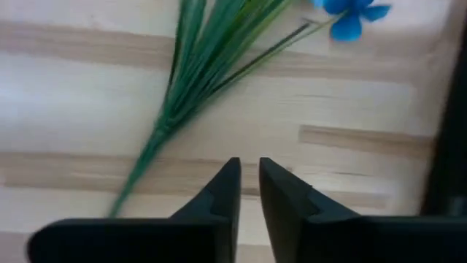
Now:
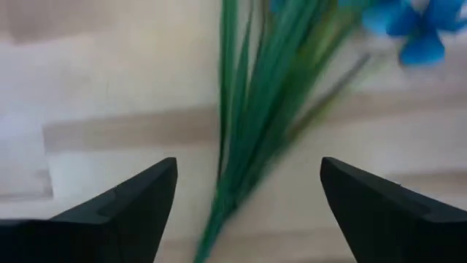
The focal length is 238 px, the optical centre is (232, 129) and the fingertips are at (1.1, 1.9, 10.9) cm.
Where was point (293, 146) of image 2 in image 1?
[232, 90]
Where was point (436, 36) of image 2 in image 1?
[358, 19]
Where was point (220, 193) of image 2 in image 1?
[164, 116]
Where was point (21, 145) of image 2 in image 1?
out of view
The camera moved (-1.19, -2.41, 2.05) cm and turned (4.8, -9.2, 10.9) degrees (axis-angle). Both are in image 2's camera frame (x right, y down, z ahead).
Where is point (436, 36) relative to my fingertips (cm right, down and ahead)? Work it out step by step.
In image 1: (358, 19)
Lens distortion: small
With the camera's turn undone = (358, 19) rotated by (-4.8, 9.2, -10.9) degrees = (381, 7)
Parallax in x = 381 − 436 = -55 px
Pixels from centre = 381 − 232 = 149 px
Depth = (focal length × move right − pixels from centre × move ahead) ÷ parallax = (238 × (-1.19) − 149 × 2.05) ÷ (-55) = (-283.22 − 305.45) ÷ (-55) = -588.67 ÷ (-55) = 10.7 cm
Right of the camera ≈ 9.4 cm
Down from the camera ≈ -4.2 cm
From the fingertips = (right, down, depth) − fingertips = (9.4, -4.2, 10.7) − (1.1, 1.9, 10.9) = (8.3, -6.1, -0.2) cm
Would the fingertips close on that exact spot? no
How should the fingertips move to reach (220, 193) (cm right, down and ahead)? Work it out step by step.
In image 1: (164, 116)
Lens distortion: small
With the camera's turn undone = (164, 116) rotated by (-4.8, 9.2, -10.9) degrees = (204, 145)
Parallax in y = 145 − 193 = -48 px
Pixels from centre = 145 − 129 = 16 px
Depth = (focal length × move down − pixels from centre × move ahead) ÷ parallax = (238 × (-2.41) − 16 × 2.05) ÷ (-48) = (-573.58 − 32.8) ÷ (-48) = -606.38 ÷ (-48) = 12.6 cm
Right of the camera = (x − centre x) × depth ÷ focal length = (220 − 232) × 12.6 ÷ 238 = -0.6 cm
Down from the camera = (y − centre y) × depth ÷ focal length = (193 − 129) × 12.6 ÷ 238 = 3.4 cm
From the fingertips = (right, down, depth) − fingertips = (-0.6, 3.4, 12.6) − (1.1, 1.9, 10.9) = (-1.7, 1.5, 1.7) cm
Would the fingertips close on that exact spot? no
